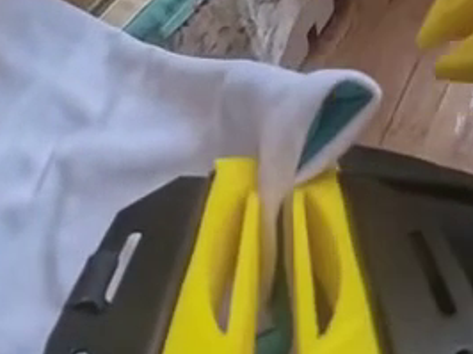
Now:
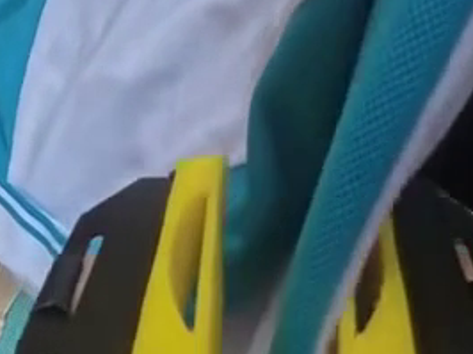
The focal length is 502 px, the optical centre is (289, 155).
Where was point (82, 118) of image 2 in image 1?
out of view
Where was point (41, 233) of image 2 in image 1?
out of view
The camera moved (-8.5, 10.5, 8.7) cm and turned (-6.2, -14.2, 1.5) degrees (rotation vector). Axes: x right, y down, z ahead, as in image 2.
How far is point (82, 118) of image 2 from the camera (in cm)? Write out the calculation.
Match in image 1: out of view, so can't triangulate
Estimated depth: about 36.1 cm
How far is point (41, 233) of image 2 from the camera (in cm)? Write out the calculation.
Match in image 1: out of view, so can't triangulate
Estimated depth: about 33.3 cm
